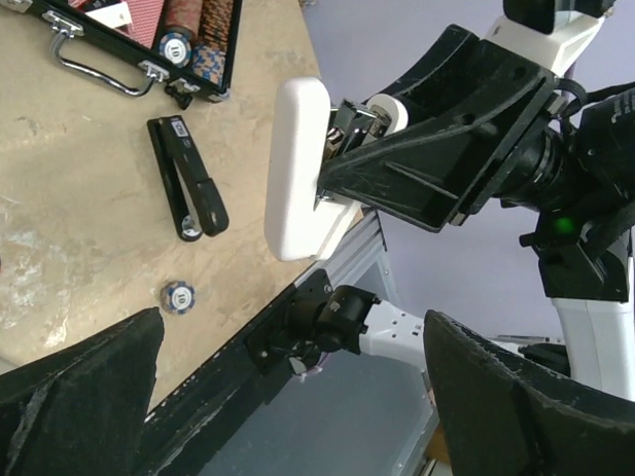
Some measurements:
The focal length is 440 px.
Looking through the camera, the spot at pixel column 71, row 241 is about 0.45m away.
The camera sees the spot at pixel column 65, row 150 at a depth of 0.45m.
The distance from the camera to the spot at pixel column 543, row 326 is 0.80m.
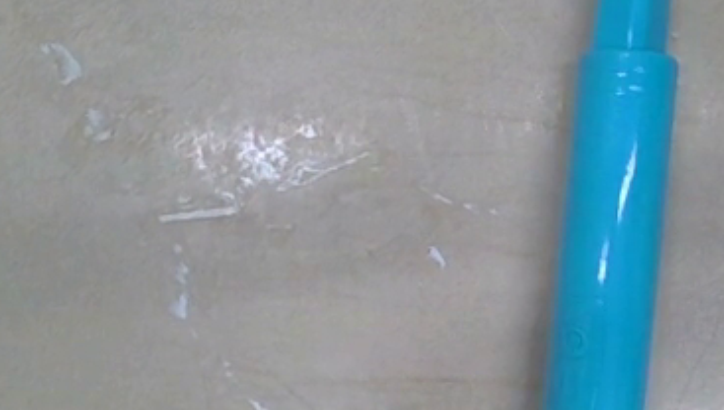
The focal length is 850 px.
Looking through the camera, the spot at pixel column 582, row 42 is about 0.29m away.
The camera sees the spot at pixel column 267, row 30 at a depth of 0.30m.
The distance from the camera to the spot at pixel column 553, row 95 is 0.29m.
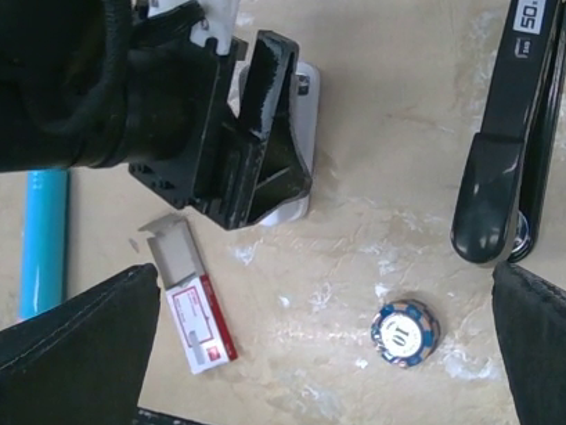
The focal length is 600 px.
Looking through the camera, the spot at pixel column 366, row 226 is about 0.39m away.
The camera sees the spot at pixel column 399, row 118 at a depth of 0.37m.
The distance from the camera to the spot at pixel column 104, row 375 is 0.12m.
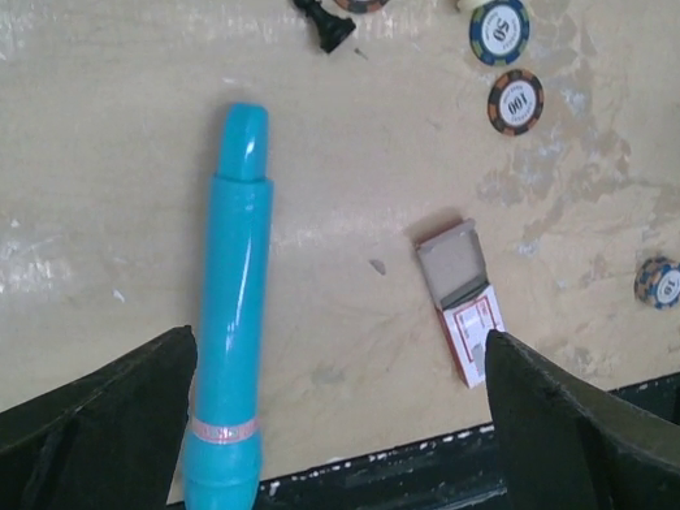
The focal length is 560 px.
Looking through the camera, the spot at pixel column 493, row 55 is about 0.32m away.
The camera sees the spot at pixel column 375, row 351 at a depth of 0.37m.
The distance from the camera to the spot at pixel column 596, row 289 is 0.42m.
